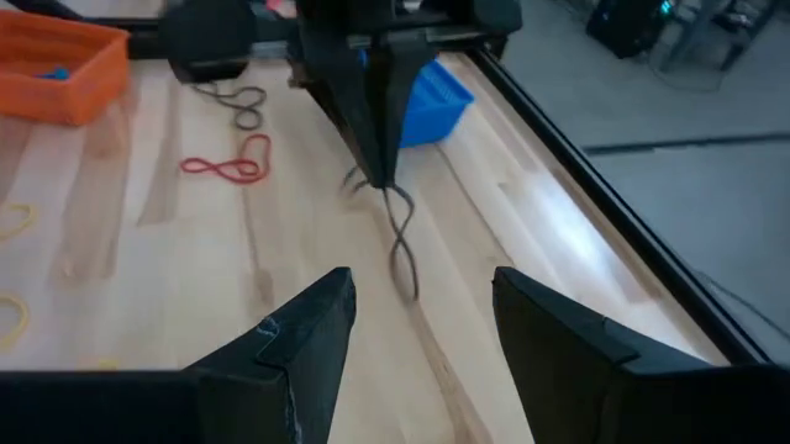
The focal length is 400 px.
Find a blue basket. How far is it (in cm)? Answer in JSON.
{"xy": [437, 109], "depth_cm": 40.9}
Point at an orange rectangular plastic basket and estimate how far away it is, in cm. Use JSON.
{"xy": [47, 43], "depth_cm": 43.6}
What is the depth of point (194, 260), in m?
0.315
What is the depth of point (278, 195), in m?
0.373
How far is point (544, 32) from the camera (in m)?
2.948
